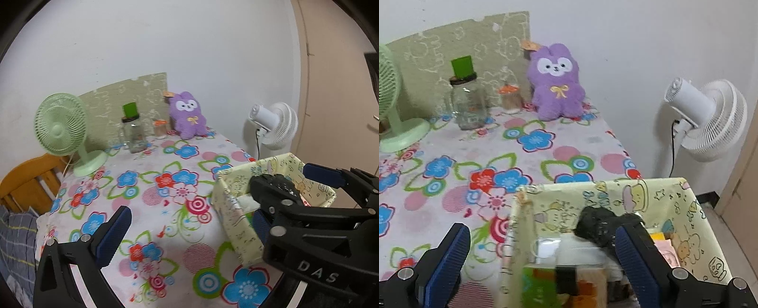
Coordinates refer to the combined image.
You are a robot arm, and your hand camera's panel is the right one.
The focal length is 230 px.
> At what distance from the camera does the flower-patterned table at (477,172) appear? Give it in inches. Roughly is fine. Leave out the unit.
16
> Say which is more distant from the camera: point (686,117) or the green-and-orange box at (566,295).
point (686,117)
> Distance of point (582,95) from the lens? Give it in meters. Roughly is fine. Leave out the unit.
0.59
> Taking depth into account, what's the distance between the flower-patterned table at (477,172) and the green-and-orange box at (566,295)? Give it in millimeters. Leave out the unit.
316
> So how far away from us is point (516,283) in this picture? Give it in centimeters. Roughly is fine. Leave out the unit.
16
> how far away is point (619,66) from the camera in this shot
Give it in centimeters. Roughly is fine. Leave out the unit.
69
